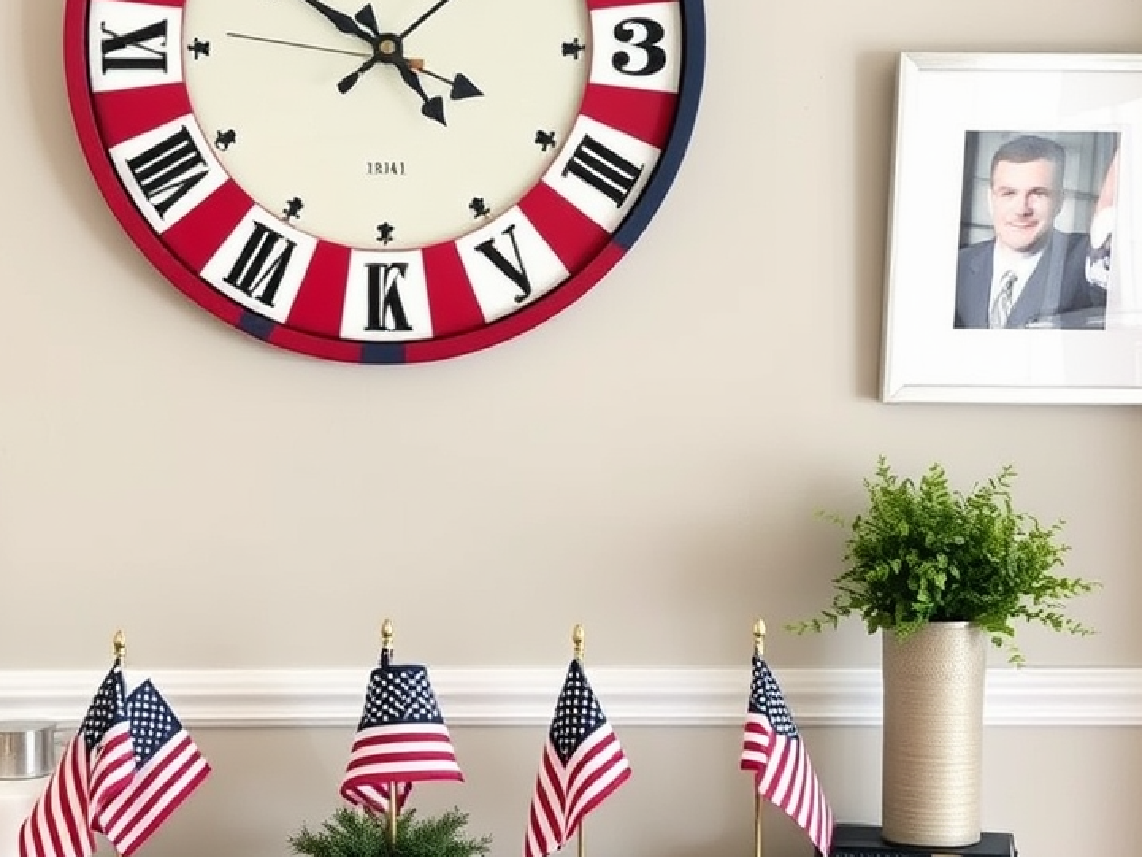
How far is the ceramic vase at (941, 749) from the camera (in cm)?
235.0
